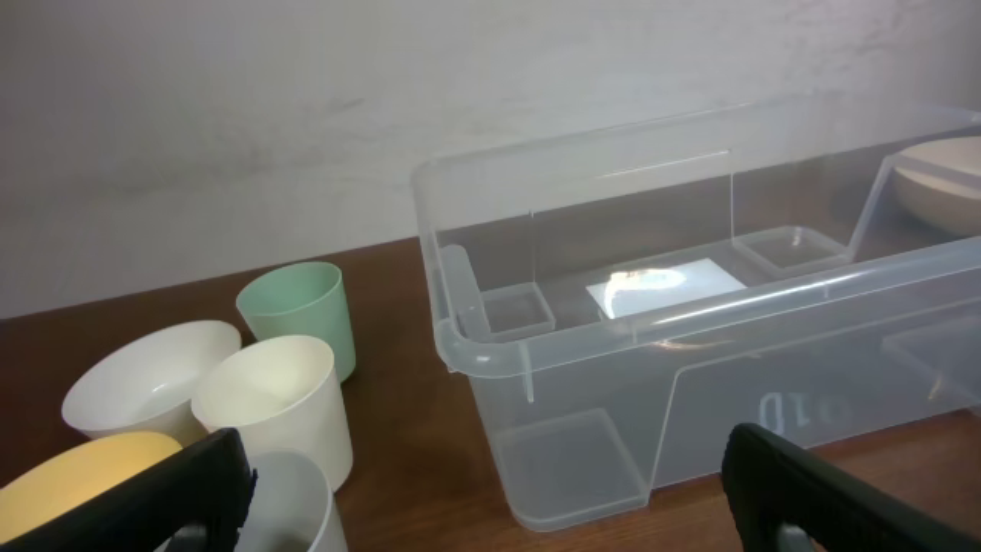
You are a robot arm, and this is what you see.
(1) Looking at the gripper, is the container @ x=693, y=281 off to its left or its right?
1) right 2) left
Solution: 1)
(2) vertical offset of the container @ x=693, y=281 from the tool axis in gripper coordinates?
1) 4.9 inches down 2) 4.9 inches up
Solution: 1)
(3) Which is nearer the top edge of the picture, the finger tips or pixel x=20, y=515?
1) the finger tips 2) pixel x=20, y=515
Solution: 1)
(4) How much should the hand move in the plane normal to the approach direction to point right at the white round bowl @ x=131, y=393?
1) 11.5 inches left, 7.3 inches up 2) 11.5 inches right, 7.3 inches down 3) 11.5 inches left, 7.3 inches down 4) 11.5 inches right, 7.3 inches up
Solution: 3)
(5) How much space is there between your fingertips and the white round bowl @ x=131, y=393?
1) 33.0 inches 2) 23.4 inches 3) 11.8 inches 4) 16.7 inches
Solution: 4)
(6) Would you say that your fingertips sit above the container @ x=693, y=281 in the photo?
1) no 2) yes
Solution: 1)
